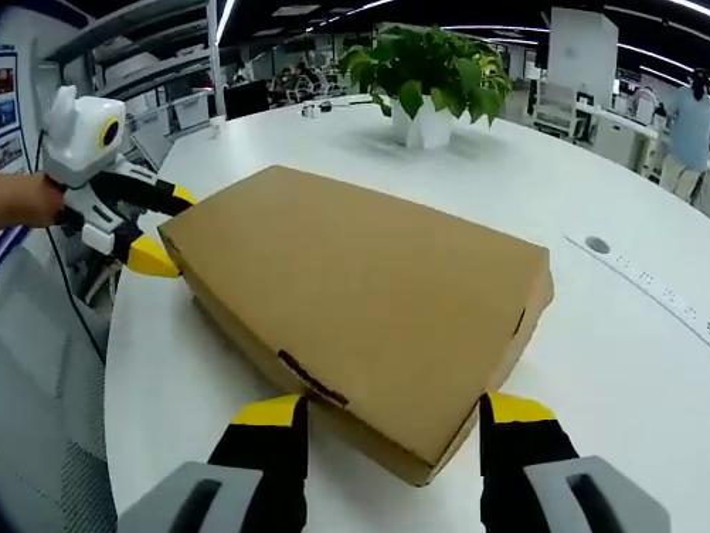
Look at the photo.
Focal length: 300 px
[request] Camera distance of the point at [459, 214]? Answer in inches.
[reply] Roughly 15.2 inches.
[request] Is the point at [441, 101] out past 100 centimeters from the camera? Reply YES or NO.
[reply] NO.
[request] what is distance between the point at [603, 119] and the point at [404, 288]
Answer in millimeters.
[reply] Roughly 3146 millimeters.
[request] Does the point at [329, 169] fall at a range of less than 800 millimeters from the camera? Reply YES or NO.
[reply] YES.
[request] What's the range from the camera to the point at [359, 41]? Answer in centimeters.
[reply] Roughly 527.2 centimeters.
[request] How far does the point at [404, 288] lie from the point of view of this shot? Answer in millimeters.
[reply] Roughly 146 millimeters.
